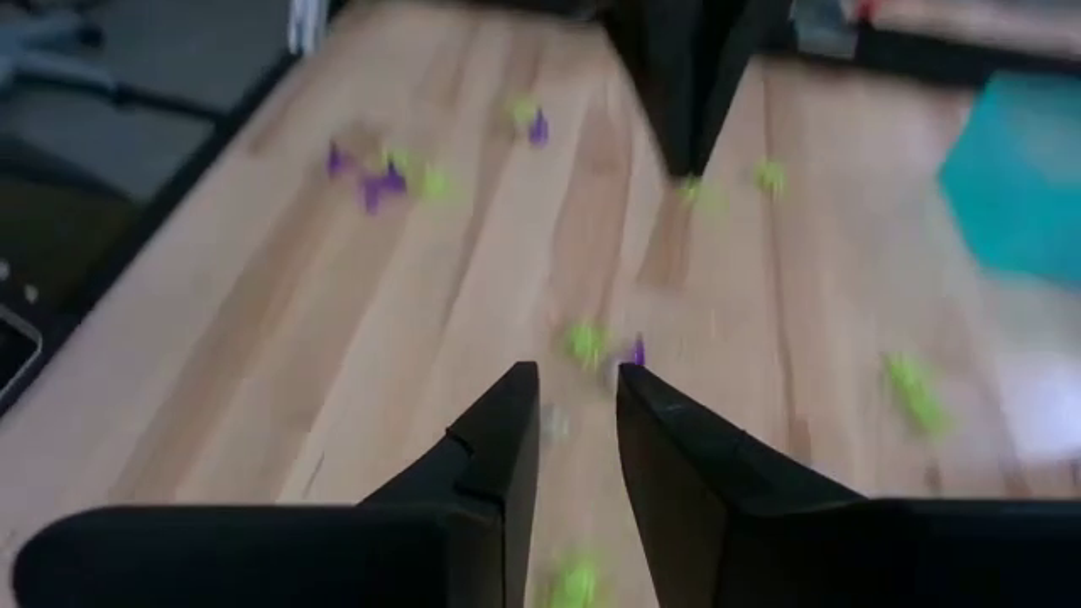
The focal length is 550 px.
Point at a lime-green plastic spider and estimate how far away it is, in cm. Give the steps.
Pixel: (906, 372)
Edge pixels: (898, 353), (938, 433)
Apparent size = √((938 - 898)² + (433 - 353)²) = 89 px
Actual size ≈ 4.6 cm
Distance from the camera = focal length × actual size / apparent size = 550 × 4.6 / 89 = 28.4 cm
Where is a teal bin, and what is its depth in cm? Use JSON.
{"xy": [1010, 168], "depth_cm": 33.2}
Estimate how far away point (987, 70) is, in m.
0.469
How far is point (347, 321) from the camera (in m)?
0.299
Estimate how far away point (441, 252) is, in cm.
33.2
